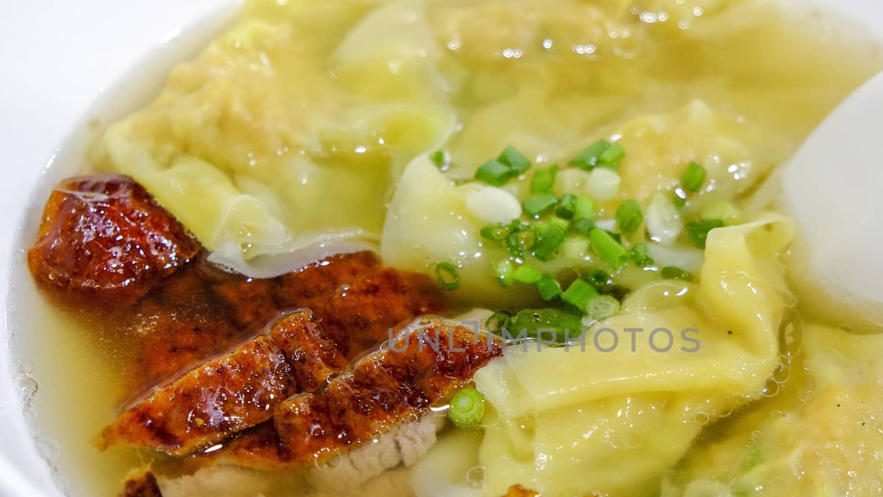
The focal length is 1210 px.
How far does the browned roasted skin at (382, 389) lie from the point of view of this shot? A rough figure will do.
19 cm
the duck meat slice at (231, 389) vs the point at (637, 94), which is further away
the point at (637, 94)
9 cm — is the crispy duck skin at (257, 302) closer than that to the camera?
no
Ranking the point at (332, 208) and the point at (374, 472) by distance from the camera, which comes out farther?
the point at (332, 208)
